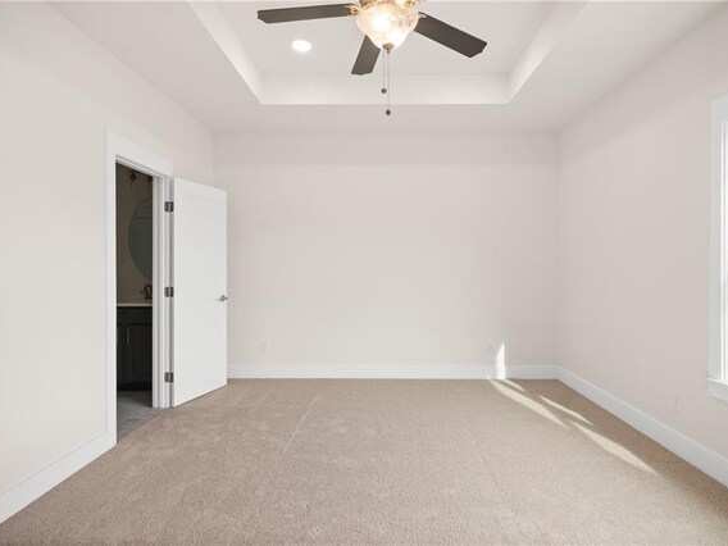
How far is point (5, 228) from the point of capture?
211cm

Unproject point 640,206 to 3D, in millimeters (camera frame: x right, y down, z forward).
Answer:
(2187, -522, 3044)

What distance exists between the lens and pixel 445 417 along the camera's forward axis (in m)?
3.37

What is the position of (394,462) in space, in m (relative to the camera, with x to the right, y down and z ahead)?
(0.20, 1.24, 2.59)

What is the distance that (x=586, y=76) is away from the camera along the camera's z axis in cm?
315

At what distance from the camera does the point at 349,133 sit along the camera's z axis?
15.1ft

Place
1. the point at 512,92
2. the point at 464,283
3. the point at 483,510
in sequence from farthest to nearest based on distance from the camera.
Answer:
the point at 464,283 → the point at 512,92 → the point at 483,510

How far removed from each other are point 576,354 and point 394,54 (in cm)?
345

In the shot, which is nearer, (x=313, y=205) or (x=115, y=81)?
(x=115, y=81)

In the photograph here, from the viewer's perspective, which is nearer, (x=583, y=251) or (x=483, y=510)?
(x=483, y=510)

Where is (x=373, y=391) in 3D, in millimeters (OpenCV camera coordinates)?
(104, 1226, 4081)

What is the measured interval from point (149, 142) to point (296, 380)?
110 inches

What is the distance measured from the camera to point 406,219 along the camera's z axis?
4.60 m

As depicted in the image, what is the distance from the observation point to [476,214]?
456 centimetres

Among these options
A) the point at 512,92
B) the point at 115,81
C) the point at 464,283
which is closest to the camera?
the point at 115,81

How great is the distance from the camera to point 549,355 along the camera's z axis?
4505 millimetres

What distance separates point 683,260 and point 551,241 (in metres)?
1.95

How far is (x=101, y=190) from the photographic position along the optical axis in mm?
2789

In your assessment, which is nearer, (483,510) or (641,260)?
(483,510)

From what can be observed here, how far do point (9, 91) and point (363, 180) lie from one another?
309cm

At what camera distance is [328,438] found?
2959 mm

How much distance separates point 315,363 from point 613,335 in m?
3.06

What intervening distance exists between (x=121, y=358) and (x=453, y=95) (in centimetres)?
424
